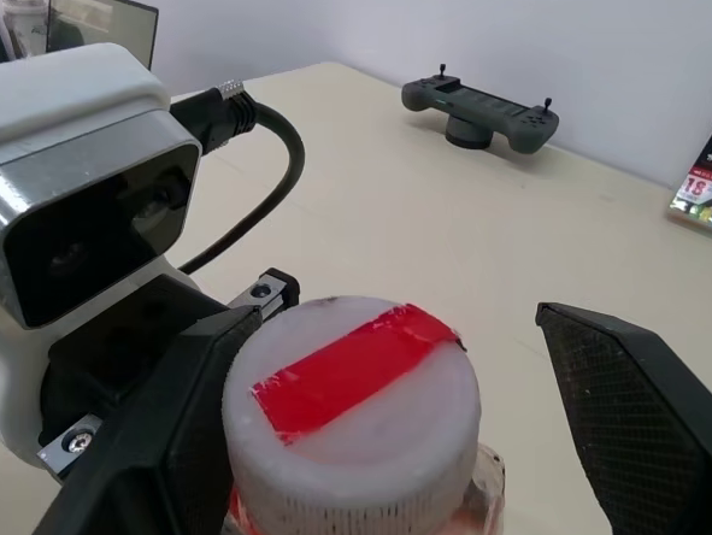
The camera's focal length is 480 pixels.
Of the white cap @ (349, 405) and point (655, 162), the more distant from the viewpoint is point (655, 162).
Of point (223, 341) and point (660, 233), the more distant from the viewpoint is point (660, 233).
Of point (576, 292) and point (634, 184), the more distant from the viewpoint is point (634, 184).
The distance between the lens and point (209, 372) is 8 centimeters.
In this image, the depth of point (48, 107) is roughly 8 centimeters.
